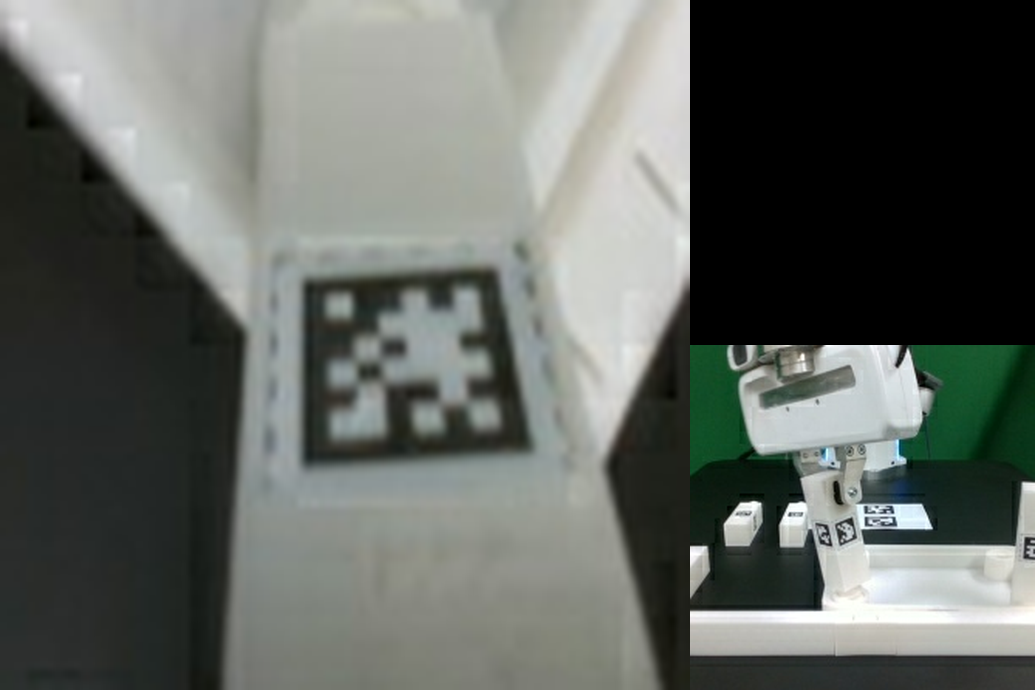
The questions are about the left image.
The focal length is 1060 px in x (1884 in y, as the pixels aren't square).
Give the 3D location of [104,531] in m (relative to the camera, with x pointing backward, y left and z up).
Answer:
(-0.199, 0.044, -0.019)

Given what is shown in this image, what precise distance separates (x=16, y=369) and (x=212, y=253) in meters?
0.04

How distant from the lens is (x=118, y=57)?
17.1 centimetres

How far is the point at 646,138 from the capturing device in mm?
171

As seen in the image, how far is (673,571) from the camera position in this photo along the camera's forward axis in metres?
0.22

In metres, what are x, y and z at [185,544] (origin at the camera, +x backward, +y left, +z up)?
(-0.203, 0.030, -0.021)

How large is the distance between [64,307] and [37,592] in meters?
0.03

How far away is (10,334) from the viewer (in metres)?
0.19

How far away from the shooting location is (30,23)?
165 mm

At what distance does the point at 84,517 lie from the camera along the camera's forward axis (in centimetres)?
19.8

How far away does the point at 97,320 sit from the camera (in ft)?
0.62

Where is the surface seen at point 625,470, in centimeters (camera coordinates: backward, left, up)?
(-21.7, -5.7, -1.4)

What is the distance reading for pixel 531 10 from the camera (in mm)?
188

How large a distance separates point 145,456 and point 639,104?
94mm

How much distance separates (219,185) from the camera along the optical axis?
0.17 m
